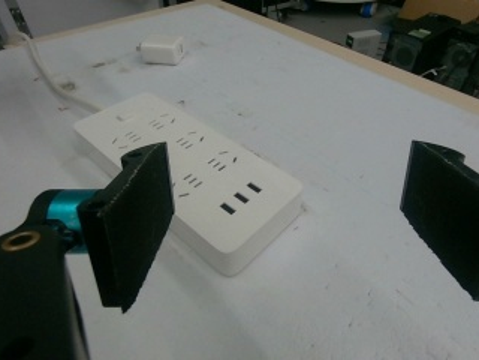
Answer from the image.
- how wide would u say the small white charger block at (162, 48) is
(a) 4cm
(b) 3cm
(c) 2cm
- (a)
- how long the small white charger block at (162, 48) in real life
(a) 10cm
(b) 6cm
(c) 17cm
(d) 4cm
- (b)
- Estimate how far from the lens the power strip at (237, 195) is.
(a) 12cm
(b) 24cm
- (b)
